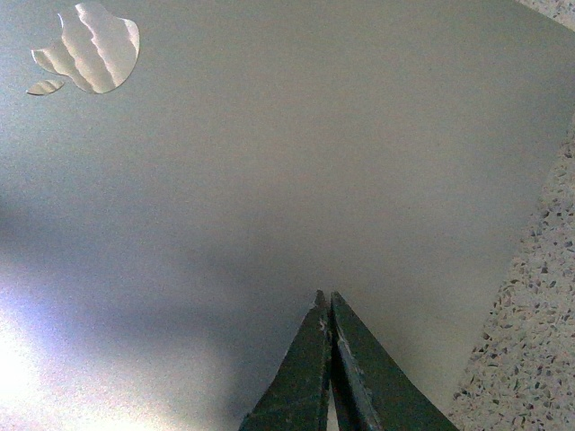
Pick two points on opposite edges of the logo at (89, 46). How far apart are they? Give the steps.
True size ~ 2.3 cm
Endpoints: (62, 31), (132, 69)
Apparent size = sqrt((132 - 62)**2 + (69 - 31)**2) = 80 px
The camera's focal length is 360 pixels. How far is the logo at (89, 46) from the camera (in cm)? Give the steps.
Distance = focal length * true size / apparent size = 360 * 2.3 / 80 = 10.3 cm
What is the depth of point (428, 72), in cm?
12.4
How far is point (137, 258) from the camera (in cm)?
9.8
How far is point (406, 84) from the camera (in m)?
0.12
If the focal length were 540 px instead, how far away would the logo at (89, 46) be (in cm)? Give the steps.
Distance = focal length * true size / apparent size = 540 * 2.3 / 80 = 15.5 cm
